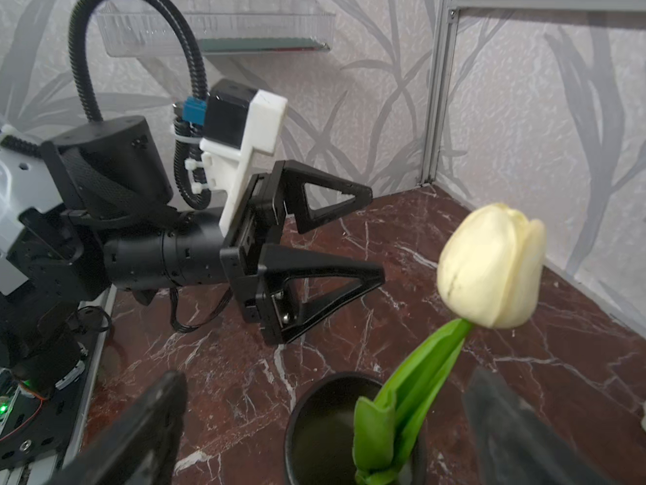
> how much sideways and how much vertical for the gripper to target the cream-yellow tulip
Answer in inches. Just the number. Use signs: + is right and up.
(2.4, 0.6)
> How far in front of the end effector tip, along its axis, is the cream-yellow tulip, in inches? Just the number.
1.3
